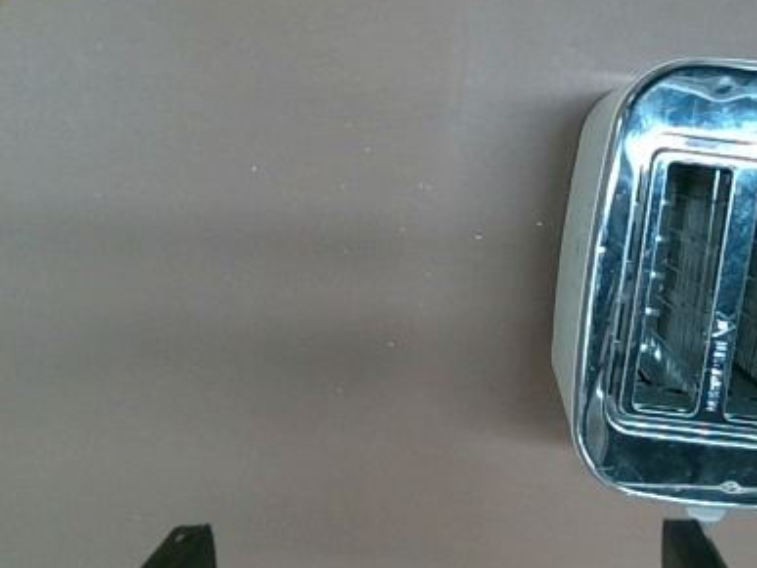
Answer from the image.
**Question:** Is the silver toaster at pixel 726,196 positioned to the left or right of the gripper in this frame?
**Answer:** right

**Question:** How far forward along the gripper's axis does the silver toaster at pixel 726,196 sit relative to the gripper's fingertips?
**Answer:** ~0.255 m

